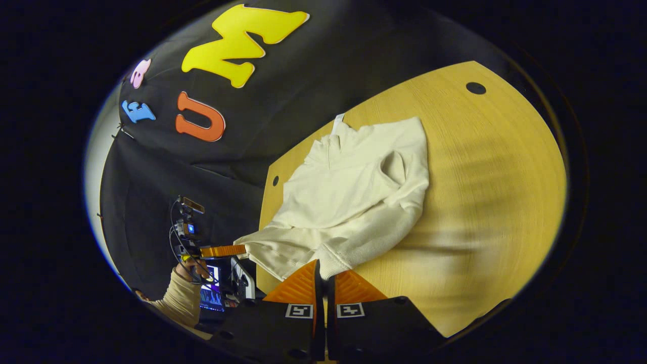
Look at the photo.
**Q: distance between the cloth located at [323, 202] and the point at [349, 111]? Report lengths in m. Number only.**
0.372

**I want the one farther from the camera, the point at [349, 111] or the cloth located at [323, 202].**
point at [349, 111]

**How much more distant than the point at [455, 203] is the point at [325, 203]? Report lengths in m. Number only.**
0.212

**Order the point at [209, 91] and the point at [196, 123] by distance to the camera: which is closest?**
point at [209, 91]

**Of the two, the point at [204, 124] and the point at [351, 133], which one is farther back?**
point at [204, 124]

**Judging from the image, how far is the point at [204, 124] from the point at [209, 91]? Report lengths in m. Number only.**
0.206

